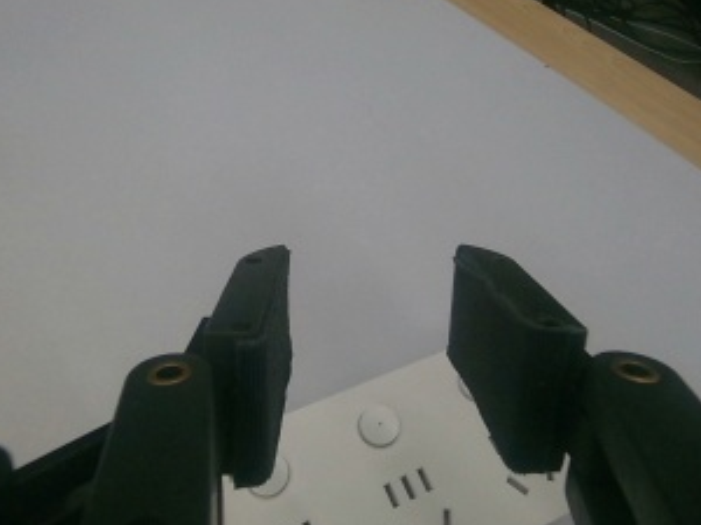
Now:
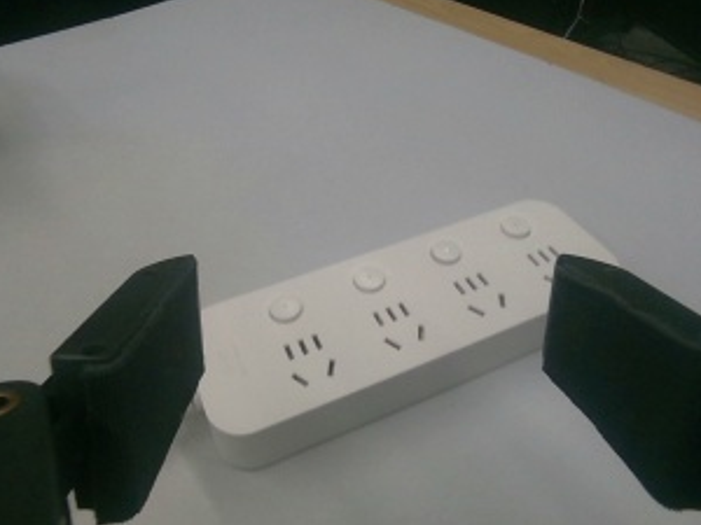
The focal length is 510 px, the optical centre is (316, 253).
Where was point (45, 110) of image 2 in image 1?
out of view
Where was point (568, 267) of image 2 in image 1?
on the gripper
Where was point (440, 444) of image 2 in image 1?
out of view
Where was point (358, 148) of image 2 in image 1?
[290, 181]
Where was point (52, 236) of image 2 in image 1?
out of view
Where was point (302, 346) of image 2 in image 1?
out of view
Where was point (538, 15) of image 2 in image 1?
out of view
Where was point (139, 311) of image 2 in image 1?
on the gripper
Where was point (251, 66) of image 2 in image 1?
[166, 27]
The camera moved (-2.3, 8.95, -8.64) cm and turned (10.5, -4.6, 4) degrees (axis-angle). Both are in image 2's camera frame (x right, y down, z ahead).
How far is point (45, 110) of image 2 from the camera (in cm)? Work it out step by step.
Same point in image 1: out of view, so can't triangulate
Depth by eye ≈ 42.7 cm
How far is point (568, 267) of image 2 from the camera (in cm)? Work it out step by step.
Same point in image 1: it moves with the camera, so can't triangulate
Depth by eye ≈ 8.9 cm
